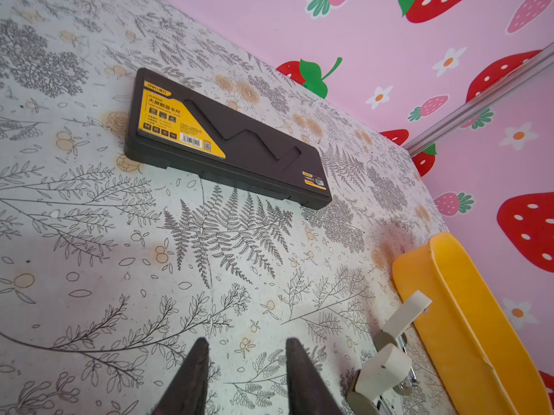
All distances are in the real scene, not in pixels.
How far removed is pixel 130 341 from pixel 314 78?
1.854ft

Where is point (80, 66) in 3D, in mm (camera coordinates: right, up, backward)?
(-182, 123, -199)

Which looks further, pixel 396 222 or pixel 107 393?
pixel 396 222

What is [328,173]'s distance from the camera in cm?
40.5

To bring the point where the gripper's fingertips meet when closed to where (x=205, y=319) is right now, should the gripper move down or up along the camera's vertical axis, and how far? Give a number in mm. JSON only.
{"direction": "down", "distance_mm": 27}

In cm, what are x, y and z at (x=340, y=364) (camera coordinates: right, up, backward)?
(6.3, -14.9, -23.9)

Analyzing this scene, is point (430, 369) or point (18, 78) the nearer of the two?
point (18, 78)

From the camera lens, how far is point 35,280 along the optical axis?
0.391 ft

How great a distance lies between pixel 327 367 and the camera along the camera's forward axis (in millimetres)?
227

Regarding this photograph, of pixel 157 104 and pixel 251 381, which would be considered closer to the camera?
pixel 251 381

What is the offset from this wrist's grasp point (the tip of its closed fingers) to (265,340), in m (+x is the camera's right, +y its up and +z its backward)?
(0.001, -0.053, -0.106)

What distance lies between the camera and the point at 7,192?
12.8cm

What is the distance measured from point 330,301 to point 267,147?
0.183 meters

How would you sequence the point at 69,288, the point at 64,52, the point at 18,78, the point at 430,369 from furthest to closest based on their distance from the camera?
the point at 430,369, the point at 64,52, the point at 18,78, the point at 69,288

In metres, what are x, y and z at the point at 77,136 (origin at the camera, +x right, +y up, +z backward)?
(-0.161, 0.053, -0.171)

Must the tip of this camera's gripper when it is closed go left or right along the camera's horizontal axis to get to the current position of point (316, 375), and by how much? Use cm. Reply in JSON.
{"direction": "right", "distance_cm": 2.4}

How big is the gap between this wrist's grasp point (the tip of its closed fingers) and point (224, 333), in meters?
0.100

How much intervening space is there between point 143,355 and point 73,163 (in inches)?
5.54

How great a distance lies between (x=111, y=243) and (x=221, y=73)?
0.915ft

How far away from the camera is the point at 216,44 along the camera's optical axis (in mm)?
369

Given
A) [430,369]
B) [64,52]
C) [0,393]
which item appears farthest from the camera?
[430,369]

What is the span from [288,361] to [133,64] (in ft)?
0.980

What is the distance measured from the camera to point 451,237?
421mm

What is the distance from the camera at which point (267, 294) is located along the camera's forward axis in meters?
0.220

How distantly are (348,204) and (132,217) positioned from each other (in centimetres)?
32.2

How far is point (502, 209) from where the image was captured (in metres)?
0.662

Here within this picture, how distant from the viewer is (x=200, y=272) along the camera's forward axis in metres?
0.187
